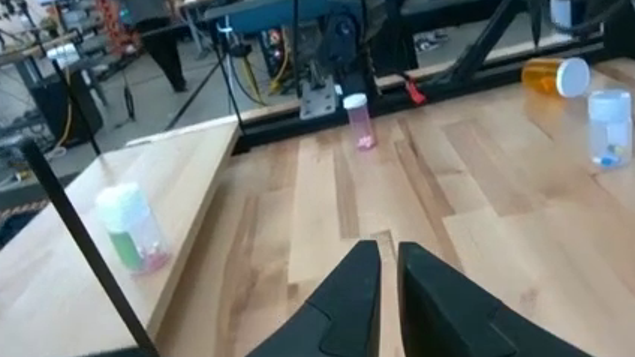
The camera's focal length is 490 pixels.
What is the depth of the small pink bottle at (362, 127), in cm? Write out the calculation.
Physical size ≈ 6.7 cm
Opposite edges: (352, 94), (369, 149)
Size in pixels = √((369 − 352)² + (149 − 94)²) = 58 px
Depth = focal length × physical size ÷ size in pixels = 490 × 6.7 ÷ 58 = 56.6 cm
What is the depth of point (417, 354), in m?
0.084
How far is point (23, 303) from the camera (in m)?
0.358
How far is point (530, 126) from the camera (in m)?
0.527
